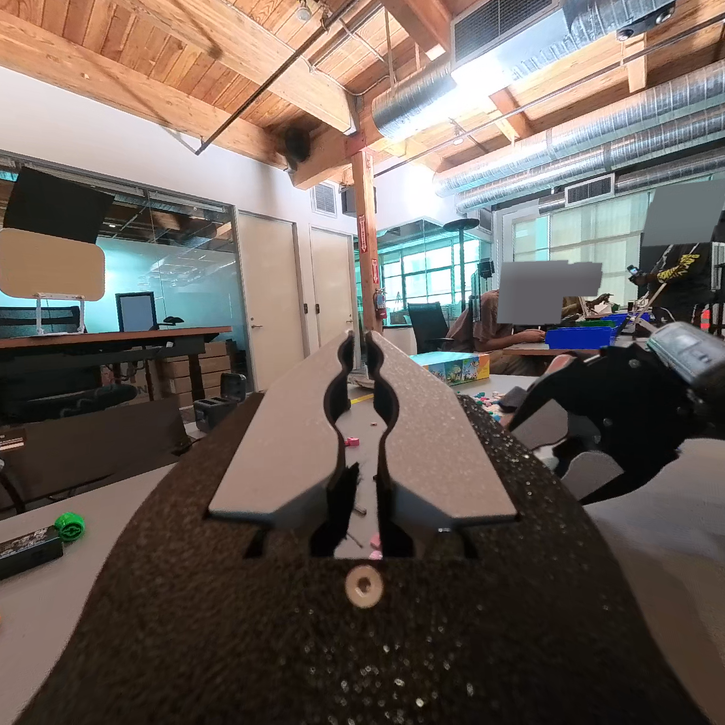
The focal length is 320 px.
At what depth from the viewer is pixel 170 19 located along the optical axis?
2.289 meters

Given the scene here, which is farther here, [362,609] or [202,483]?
[202,483]

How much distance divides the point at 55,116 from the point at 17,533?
4161 millimetres

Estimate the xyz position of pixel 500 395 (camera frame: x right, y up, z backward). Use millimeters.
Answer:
(265, -64, -611)

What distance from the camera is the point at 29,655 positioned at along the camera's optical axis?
0.534 ft

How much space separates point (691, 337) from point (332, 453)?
221 millimetres

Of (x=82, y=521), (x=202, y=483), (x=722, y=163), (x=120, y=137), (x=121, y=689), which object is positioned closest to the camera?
(x=121, y=689)

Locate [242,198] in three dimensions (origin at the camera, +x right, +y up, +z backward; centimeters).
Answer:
(-153.8, 209.9, -410.0)

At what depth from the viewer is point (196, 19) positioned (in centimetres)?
241.1

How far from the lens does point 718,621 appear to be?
16.0cm

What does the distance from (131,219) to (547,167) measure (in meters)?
5.441

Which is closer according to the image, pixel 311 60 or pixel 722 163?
pixel 311 60

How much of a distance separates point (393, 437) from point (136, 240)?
166.36 inches

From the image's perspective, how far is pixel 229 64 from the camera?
8.746 feet

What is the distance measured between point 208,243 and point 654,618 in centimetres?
450.3

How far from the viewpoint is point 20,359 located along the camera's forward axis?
3.962 feet

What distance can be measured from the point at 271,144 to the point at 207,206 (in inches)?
50.92

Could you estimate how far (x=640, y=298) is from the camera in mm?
3388

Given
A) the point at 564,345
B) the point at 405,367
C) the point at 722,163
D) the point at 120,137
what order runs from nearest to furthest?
the point at 405,367 < the point at 564,345 < the point at 120,137 < the point at 722,163

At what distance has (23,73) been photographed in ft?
8.638

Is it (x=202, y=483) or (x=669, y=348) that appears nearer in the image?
(x=202, y=483)

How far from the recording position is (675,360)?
17.4 cm

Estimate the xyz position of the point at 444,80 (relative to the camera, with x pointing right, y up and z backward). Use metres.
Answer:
(0.637, 2.199, -2.509)
